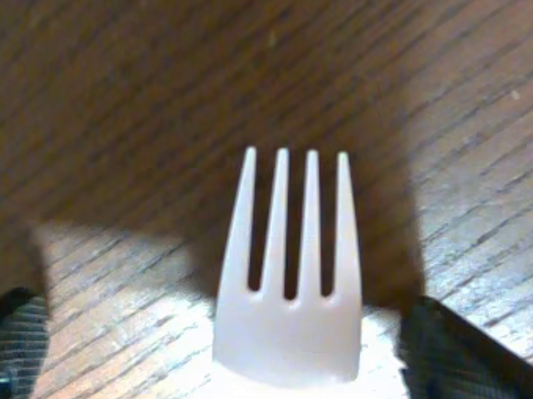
In the gripper frame, what is the left/right and up/down move toward the white fork at [285, 340]? Reply in plain English. -> 0.5 inches to the right and 0.1 inches down to line up with the white fork at [285, 340].
